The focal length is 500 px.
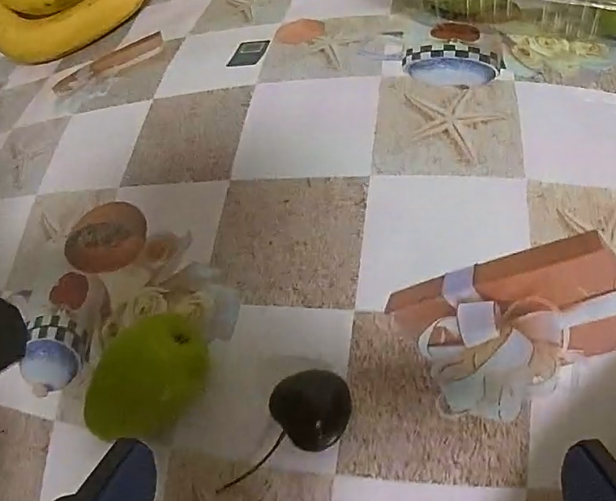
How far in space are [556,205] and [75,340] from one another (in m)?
0.219

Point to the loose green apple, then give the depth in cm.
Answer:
(146, 375), 16.1 cm

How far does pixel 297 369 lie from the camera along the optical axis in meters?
0.179

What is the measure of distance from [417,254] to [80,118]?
0.232 metres

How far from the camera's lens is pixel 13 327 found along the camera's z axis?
116 mm

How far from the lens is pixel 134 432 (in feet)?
0.541

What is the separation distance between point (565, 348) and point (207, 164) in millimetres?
179

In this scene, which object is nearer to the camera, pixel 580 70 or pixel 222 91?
pixel 580 70

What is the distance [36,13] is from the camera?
325mm

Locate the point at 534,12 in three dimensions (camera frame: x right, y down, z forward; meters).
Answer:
(0.117, -0.131, 0.225)

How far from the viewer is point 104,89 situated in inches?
11.74

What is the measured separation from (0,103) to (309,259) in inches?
12.81

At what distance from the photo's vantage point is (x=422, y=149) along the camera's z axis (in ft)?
0.689

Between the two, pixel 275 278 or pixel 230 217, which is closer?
pixel 275 278

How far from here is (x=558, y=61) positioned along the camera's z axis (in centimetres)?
22.0

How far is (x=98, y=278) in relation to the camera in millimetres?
225

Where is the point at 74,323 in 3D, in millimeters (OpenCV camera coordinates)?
(-111, 32, 216)

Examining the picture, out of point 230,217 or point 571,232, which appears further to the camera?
point 230,217

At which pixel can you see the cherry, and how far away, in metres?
(310, 410), 0.153 metres
